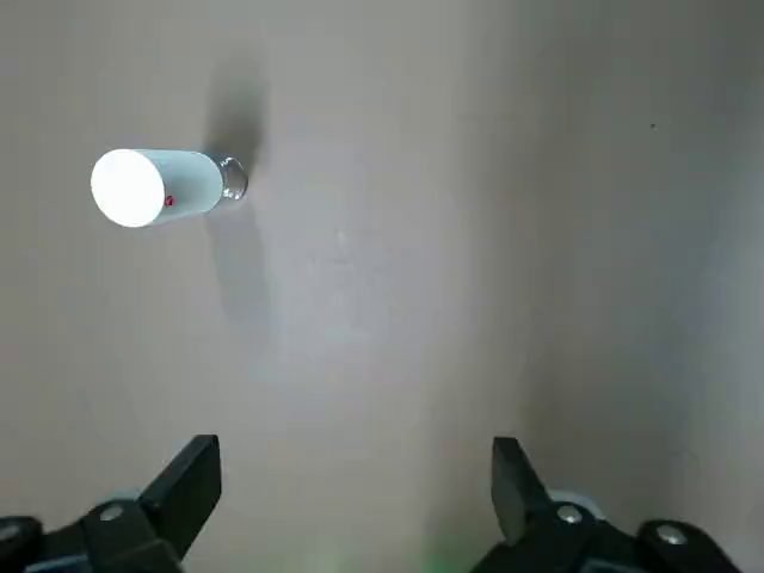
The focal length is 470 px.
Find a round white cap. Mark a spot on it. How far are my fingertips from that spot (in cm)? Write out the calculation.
Where the fingertips would meet: pixel (359, 443), depth: about 15.6 cm
Round white cap: pixel (125, 182), depth: about 34.9 cm
Ahead = object depth - fingertip depth = 34.9 - 15.6 = 19.3 cm
Right of the fingertips: about -18.8 cm
Down from the fingertips: about -13.5 cm
Straight-line distance = sqrt(ahead^2 + right^2 + down^2) = sqrt(19.3^2 + (-18.8)^2 + (-13.5)^2) = 30.1 cm
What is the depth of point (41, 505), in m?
0.659
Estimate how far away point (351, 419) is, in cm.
59.0
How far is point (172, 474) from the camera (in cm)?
11.5
